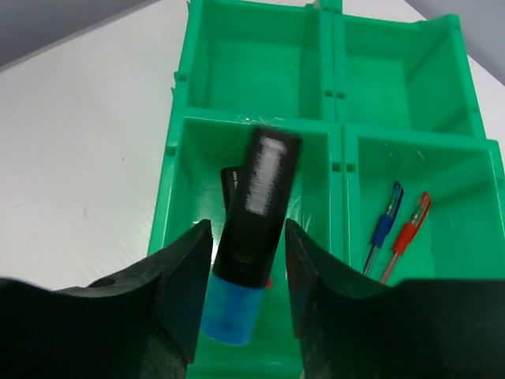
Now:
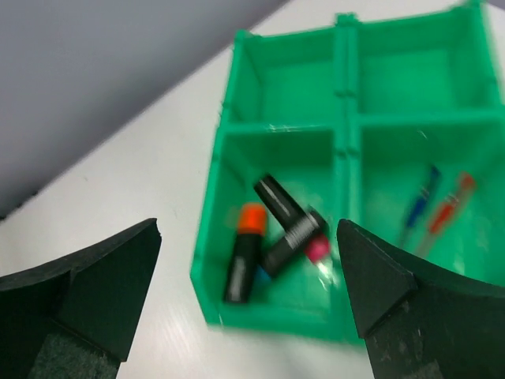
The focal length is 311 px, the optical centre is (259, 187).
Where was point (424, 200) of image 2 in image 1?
[390, 218]
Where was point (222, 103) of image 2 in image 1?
[175, 74]
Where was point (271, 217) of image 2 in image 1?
hidden
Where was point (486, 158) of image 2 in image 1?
[456, 184]
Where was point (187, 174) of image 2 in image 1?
[103, 159]
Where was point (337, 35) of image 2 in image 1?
[322, 21]
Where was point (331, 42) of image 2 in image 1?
[298, 26]
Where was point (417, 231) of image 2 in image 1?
[381, 251]
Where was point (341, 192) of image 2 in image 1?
[337, 213]
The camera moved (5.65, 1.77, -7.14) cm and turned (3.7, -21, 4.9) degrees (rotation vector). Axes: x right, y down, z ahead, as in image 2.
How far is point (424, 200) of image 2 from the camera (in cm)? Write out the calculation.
Match in image 1: (390, 218)
Lens distortion: small
With the camera's turn undone = (390, 218) rotated by (-3.7, 21, -4.9) degrees = (564, 230)
Shift in x = 564 - 424 = 140 px
Pixels from centre = 564 - 259 = 305 px
Depth = (focal length * move right - pixels from centre * move ahead) / shift = (311 * 5.65 - 305 * (-7.14)) / 140 = (1757.15 - (-2177.7)) / 140 = 3934.85 / 140 = 28.1 cm
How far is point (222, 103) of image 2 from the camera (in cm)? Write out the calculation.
Match in image 1: (175, 74)
Lens distortion: small
With the camera's turn undone = (175, 74) rotated by (-3.7, 21, -4.9) degrees = (283, 102)
Shift in x = 283 - 222 = 61 px
Pixels from centre = 283 - 259 = 24 px
Depth = (focal length * move right - pixels from centre * move ahead) / shift = (311 * 5.65 - 24 * (-7.14)) / 61 = (1757.15 - (-171.36)) / 61 = 1928.51 / 61 = 31.6 cm
